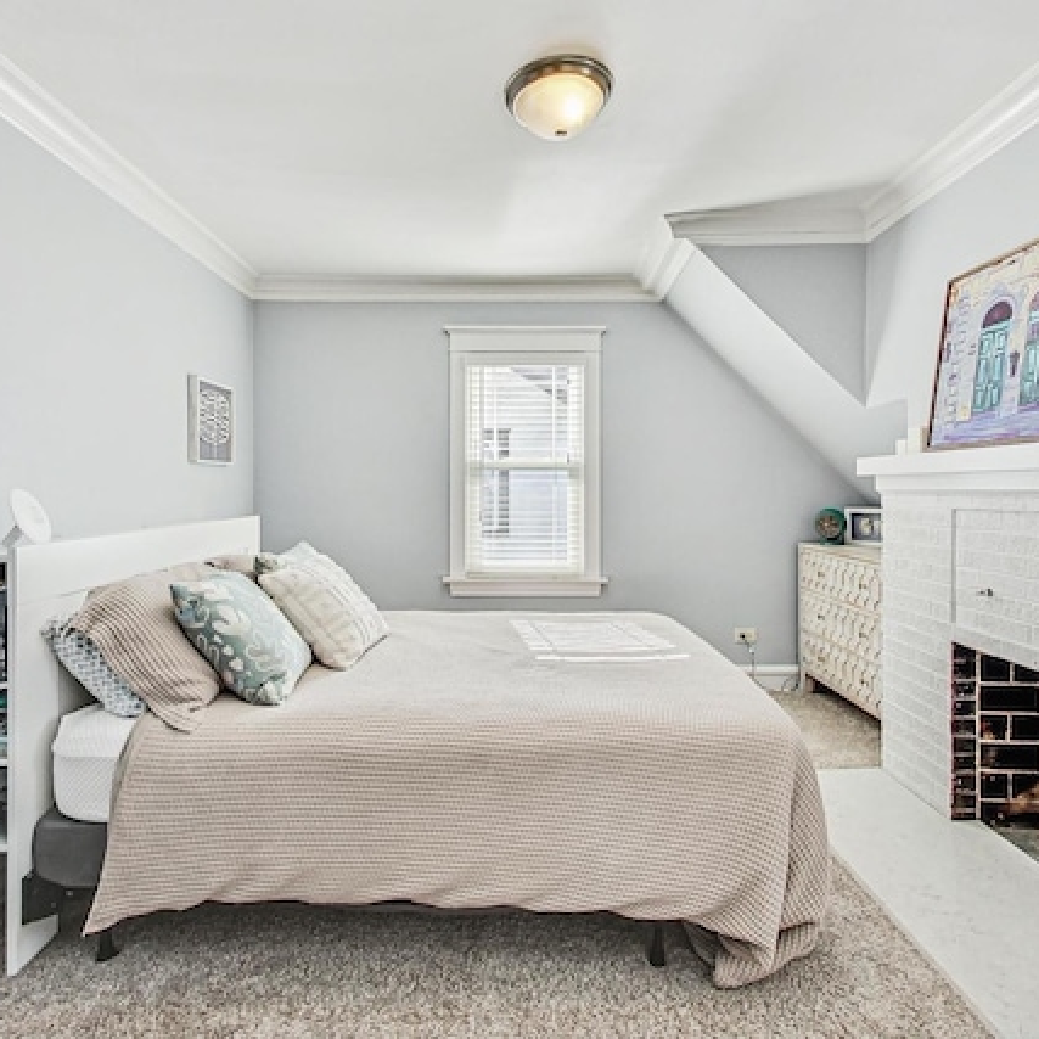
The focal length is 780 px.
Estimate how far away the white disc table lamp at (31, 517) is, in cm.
214.5
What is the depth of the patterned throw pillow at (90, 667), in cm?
203.7
